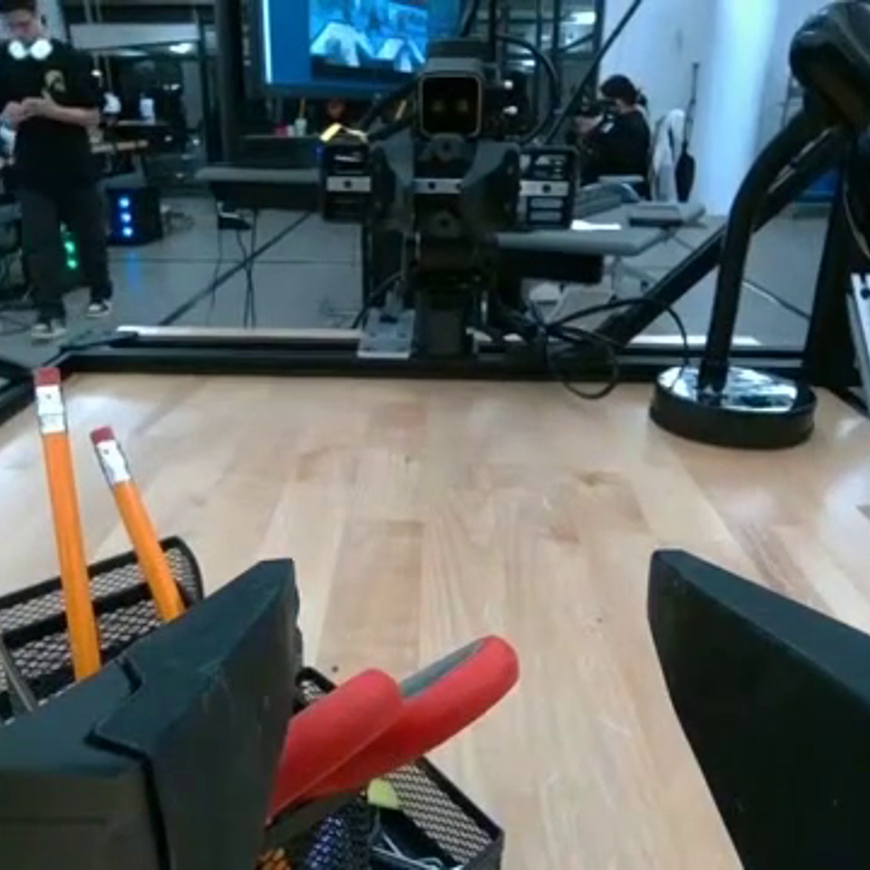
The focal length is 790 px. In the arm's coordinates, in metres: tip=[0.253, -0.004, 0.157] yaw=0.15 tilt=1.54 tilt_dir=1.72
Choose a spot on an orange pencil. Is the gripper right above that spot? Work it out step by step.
Orange pencil: at (47, 385)
Spot straight below the gripper: below the picture
Gap right in the picture ≈ -0.116 m
Gap up in the picture ≈ 0.131 m
Picture right, in the arm's axes = (cos(yaw), sin(yaw)) = (cos(0.15), sin(0.15)) = (0.989, 0.149)
Picture up, in the arm's axes = (-sin(yaw), cos(yaw)) = (-0.149, 0.989)
Move = gap right × picture right + gap up × picture up = -0.116 × (0.989, 0.149) + 0.131 × (-0.149, 0.989) = (-0.134, 0.112) m
New position = tip + move = (0.253, -0.004) + (-0.134, 0.112) = (0.119, 0.108) m
Distance to move = √((-0.134)² + 0.112²) = 0.175 m
Lined up (within 0.02 m)? 0.175 ≥ 0.02, so no
